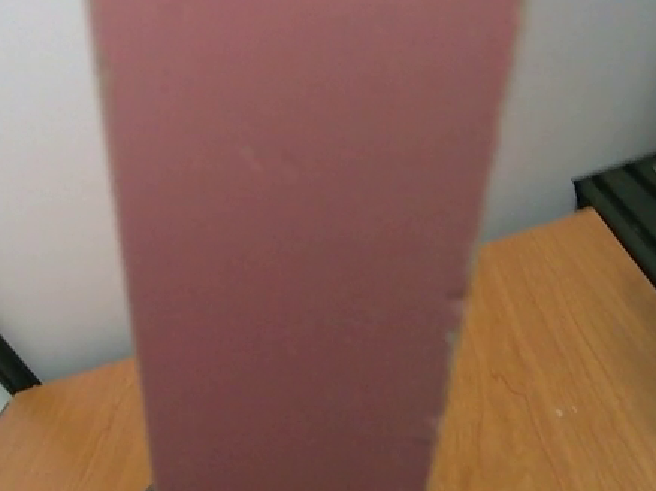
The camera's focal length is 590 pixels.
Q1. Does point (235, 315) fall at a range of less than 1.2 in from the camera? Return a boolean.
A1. false

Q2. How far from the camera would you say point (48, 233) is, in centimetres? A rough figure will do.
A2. 64 cm

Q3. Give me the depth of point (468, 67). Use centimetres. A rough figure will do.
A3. 4 cm

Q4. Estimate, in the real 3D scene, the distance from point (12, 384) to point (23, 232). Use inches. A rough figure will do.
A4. 9 in

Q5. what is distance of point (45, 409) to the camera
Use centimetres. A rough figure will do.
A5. 65 cm

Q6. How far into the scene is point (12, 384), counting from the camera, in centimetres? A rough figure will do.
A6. 73 cm

